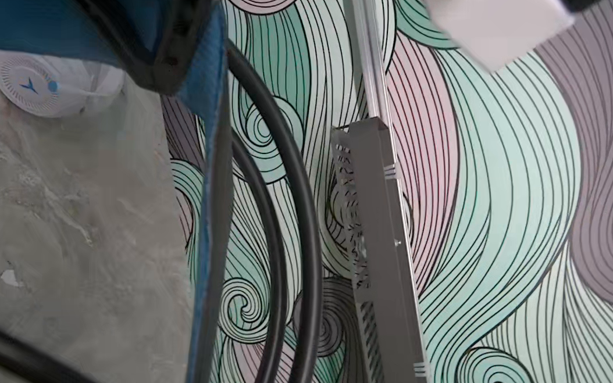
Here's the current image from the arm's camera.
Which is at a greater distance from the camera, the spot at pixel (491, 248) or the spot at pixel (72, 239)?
the spot at pixel (491, 248)
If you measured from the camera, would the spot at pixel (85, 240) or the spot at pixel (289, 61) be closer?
the spot at pixel (85, 240)
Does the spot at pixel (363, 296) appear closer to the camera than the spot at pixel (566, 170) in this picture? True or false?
true
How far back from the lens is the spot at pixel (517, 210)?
about 56.8 cm
